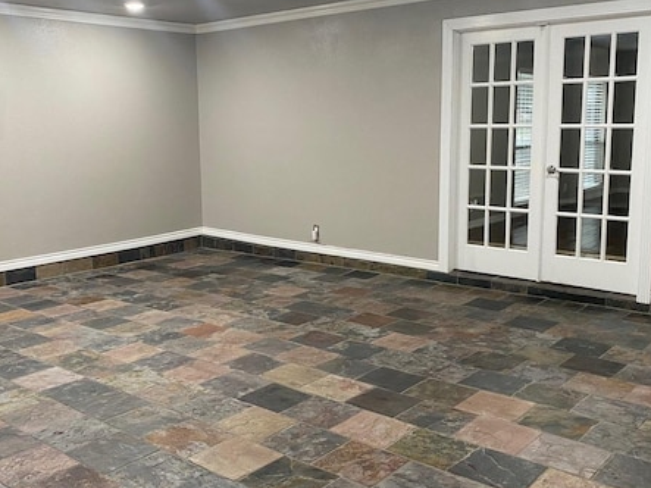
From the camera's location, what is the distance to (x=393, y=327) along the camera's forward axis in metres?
4.93

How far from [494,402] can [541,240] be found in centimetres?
241

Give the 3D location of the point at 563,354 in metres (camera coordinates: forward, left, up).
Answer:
(4.37, -1.45, -0.68)

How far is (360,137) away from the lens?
6.50 m

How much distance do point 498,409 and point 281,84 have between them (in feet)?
14.5

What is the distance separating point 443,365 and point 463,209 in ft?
7.32

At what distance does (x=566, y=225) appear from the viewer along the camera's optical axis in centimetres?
564

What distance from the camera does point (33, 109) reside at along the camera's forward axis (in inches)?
244

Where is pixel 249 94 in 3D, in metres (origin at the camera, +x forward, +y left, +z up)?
(7.28, 0.81, 1.59)

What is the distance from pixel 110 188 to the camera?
693 centimetres

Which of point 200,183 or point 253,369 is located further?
point 200,183

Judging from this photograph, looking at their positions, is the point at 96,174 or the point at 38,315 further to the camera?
the point at 96,174

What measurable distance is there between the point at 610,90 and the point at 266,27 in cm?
340

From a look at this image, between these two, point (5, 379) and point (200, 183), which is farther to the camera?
point (200, 183)

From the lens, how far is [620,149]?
5302mm

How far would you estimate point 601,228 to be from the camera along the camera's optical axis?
545 centimetres

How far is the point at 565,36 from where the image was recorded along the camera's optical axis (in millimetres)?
5378

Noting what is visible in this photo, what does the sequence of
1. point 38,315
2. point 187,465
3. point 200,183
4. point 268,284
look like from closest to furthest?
point 187,465, point 38,315, point 268,284, point 200,183

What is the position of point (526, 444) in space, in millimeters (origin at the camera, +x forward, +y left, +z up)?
(3200, -897, -896)

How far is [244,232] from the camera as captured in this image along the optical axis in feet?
24.9

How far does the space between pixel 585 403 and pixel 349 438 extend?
129cm

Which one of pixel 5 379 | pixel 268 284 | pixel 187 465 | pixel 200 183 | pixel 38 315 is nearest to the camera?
pixel 187 465

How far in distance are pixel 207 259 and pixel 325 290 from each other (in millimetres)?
1856
